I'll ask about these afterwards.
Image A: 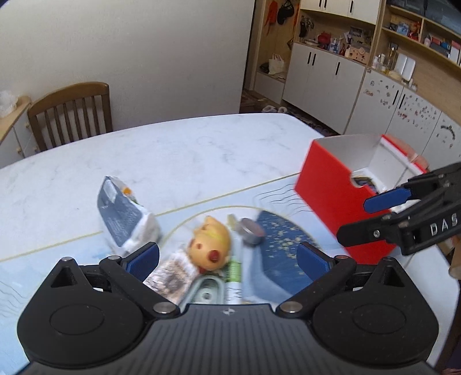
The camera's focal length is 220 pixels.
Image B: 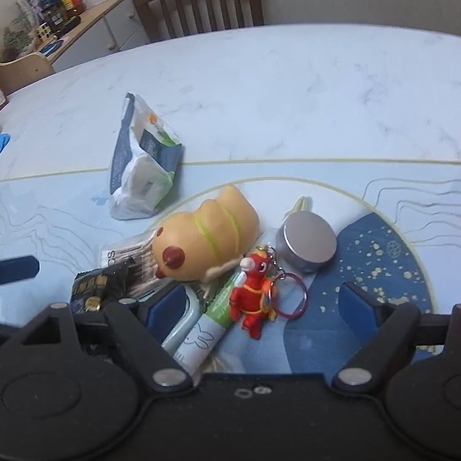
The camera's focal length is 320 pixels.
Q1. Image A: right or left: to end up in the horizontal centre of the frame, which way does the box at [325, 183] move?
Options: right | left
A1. left

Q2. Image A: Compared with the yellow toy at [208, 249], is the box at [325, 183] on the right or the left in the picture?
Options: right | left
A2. right

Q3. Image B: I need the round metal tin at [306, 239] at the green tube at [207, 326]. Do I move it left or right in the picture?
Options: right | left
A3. left

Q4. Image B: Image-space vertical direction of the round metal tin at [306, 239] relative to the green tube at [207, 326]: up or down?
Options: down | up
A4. up

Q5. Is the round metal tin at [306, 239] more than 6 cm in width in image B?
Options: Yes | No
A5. No

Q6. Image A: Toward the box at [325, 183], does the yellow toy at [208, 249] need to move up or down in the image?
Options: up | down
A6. up

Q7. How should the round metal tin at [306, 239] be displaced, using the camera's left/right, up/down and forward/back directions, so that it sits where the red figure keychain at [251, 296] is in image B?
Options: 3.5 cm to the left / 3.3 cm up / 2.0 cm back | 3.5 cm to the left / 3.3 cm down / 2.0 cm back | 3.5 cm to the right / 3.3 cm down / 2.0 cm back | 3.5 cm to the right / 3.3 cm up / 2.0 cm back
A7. 3.5 cm to the left / 3.3 cm down / 2.0 cm back

